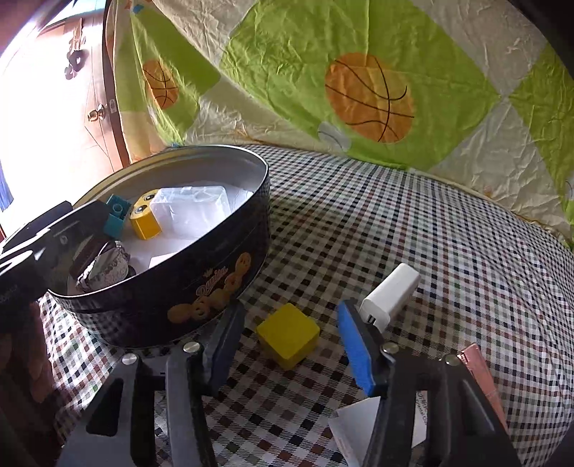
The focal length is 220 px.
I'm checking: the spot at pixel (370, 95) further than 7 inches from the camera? yes
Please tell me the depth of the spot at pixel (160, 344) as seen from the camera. I'd estimate 0.133 metres.
